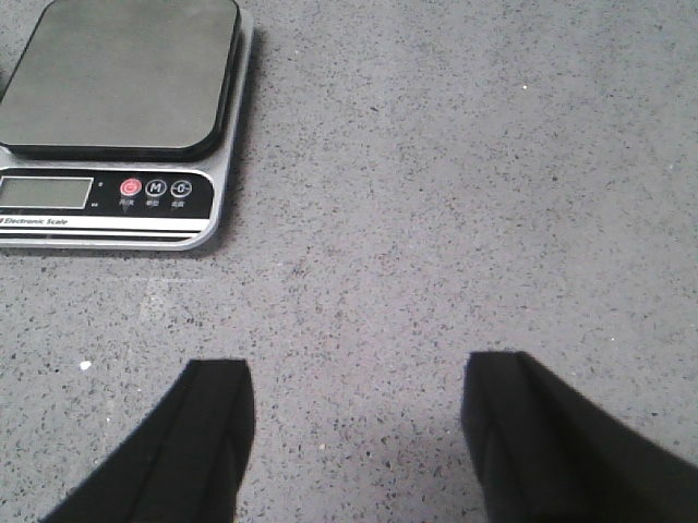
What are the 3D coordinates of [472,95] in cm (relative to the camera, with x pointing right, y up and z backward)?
(8.9, 10.8, -37.9)

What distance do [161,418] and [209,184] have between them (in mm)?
239

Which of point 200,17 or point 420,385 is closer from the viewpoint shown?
point 420,385

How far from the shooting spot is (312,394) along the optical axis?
27.2cm

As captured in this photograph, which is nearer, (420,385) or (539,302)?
(420,385)

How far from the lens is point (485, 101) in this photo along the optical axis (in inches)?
14.80

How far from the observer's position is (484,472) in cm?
9.7

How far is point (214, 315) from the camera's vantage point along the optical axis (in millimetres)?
295

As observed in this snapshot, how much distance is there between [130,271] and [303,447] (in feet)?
0.464

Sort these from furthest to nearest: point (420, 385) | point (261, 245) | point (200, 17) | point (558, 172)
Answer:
point (200, 17), point (558, 172), point (261, 245), point (420, 385)

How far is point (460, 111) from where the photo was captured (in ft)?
1.218

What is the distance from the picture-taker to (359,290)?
0.301 m

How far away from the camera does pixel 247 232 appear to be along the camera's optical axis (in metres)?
0.322

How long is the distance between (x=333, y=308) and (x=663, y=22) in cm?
35.0

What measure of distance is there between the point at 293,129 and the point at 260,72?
0.203ft

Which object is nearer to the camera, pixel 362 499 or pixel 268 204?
pixel 362 499

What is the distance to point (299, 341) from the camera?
286 mm

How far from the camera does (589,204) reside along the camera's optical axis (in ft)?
1.083

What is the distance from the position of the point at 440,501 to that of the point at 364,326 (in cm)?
9.1

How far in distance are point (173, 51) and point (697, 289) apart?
1.132ft

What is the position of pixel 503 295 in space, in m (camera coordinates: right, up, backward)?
(0.088, -0.026, -0.299)

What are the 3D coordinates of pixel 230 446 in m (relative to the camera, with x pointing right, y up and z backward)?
(-0.019, -0.033, -0.091)

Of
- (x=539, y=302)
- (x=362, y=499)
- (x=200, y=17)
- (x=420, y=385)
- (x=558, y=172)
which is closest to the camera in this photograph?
(x=362, y=499)
